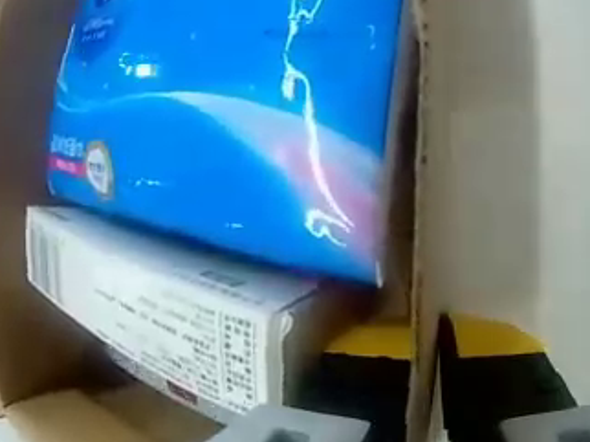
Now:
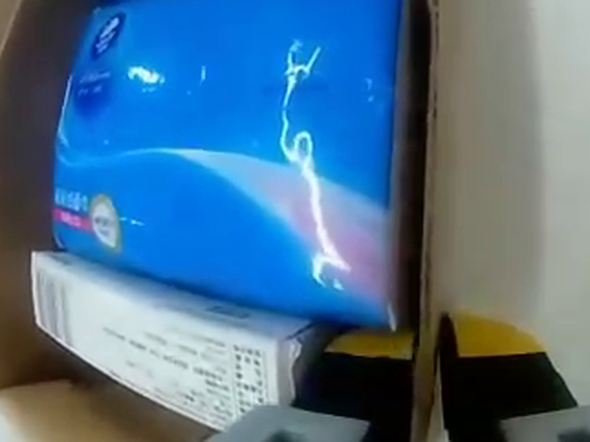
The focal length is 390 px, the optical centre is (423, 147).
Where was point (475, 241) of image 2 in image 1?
[476, 241]
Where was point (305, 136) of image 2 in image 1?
moved
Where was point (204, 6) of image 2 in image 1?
moved
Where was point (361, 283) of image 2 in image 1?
moved
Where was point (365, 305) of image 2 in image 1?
moved
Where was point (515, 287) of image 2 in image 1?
[517, 285]
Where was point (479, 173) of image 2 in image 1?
[478, 173]
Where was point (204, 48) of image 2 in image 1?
moved
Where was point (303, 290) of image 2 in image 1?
moved
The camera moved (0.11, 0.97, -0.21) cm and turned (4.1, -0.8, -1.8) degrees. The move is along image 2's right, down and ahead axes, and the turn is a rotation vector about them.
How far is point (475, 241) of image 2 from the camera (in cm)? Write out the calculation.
In image 1: (476, 241)
Lens distortion: small
Corrected for the turn = (476, 241) rotated by (-4.1, 0.8, 1.8) degrees = (479, 273)
Shift in y = 273 - 241 = 32 px
Pixels from centre = 273 - 147 = 126 px
Depth = (focal length · move down - pixels from centre · move ahead) / shift = (390 · 0.97 - 126 · (-0.21)) / 32 = (378.3 - (-26.46)) / 32 = 404.76 / 32 = 12.6 cm
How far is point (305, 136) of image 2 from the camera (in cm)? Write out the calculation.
In image 1: it moved, so can't triangulate
Estimated depth ≈ 7.7 cm
